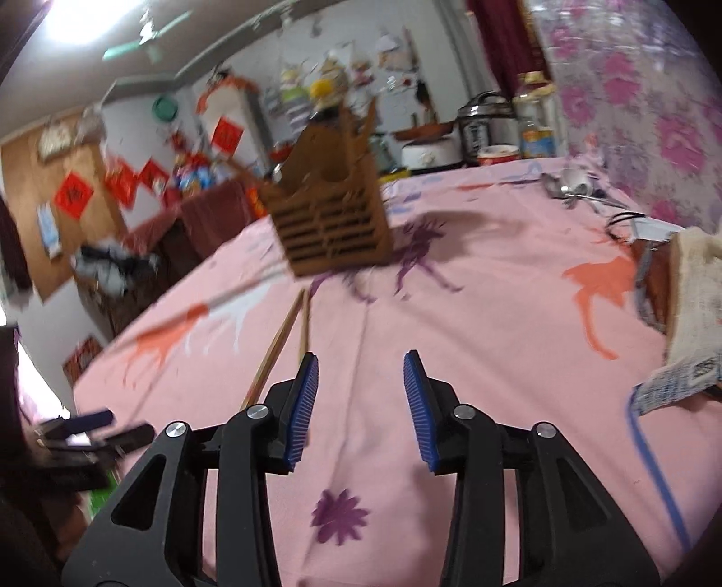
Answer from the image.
Q: I'd like the distance from the camera to pixel (416, 276).
A: Pixel (416, 276) lies at roughly 0.293 m from the camera.
Q: Give me the range from the camera to pixel (310, 480).
A: The distance from the camera to pixel (310, 480) is 0.132 m.
Q: Find out if pixel (387, 95) is farther than 3.1 m from the camera
A: no
Q: Give the depth of pixel (516, 380) relative to the camera.
A: The depth of pixel (516, 380) is 0.149 m.
Q: Which is nearest the camera out of pixel (405, 267) and pixel (257, 163)?
A: Looking at pixel (405, 267) and pixel (257, 163), the camera sits closer to pixel (405, 267).
Q: How distant is pixel (416, 276) from pixel (405, 267)?
A: The distance from pixel (405, 267) to pixel (416, 276) is 0.028 m.
Q: What's the range from the camera to pixel (330, 52)?
A: The estimated depth of pixel (330, 52) from the camera is 1.876 m.
